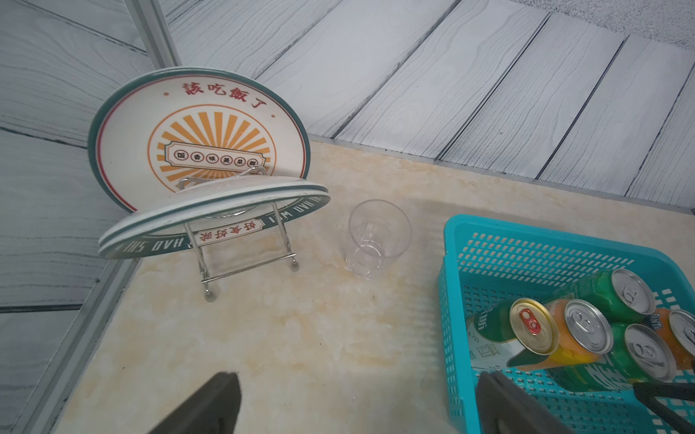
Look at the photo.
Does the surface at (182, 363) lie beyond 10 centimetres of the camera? yes
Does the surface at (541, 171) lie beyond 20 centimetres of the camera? yes
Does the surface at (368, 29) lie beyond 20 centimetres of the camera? yes
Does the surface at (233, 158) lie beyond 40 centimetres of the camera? no
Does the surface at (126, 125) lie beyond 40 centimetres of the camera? no
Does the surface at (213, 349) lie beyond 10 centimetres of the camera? yes
